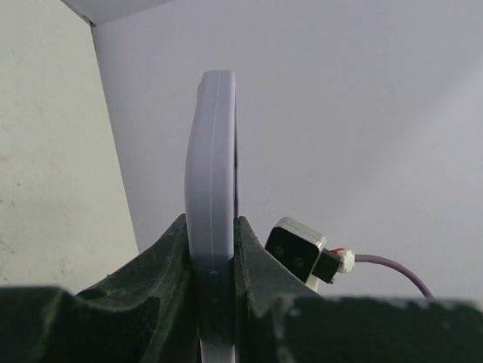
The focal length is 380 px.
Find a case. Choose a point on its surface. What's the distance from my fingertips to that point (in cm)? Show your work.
Where the fingertips would meet: pixel (214, 222), depth ≈ 14.9 cm
Case: pixel (212, 166), depth ≈ 9.6 cm
Forward = object depth − fingertip depth = 9.6 − 14.9 = -5.3 cm
Right of the fingertips ≈ 0.1 cm
Down from the fingertips ≈ -2.0 cm
Straight-line distance = √(forward² + right² + down²) = √((-5.3)² + 0.1² + (-2.0)²) = 5.7 cm
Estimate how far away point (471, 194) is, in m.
0.76
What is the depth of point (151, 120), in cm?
83.4
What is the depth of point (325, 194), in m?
0.78
